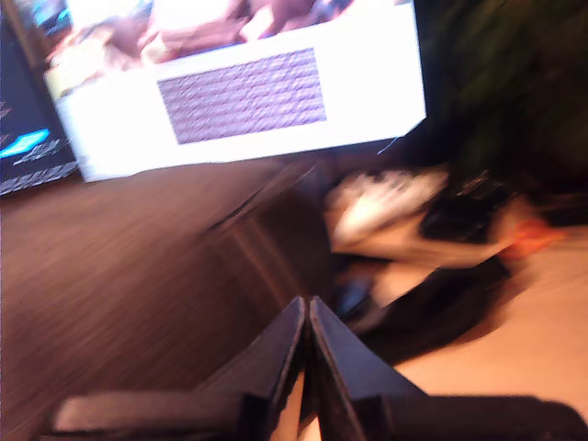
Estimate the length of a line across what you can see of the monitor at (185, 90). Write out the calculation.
Actual size ≈ 56.3 cm
Endpoints: (50, 90), (423, 90)
Size in the image = 423 - 50 = 373 px
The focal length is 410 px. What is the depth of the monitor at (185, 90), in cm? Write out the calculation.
Depth = focal length · actual size / size in the image = 410 · 56.3 / 373 = 61.9 cm
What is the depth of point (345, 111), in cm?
56.6
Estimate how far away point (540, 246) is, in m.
0.46
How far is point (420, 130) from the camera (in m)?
0.57
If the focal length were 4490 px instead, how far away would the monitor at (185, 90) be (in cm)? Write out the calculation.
Depth = focal length · actual size / size in the image = 4490 · 56.3 / 373 = 677.7 cm
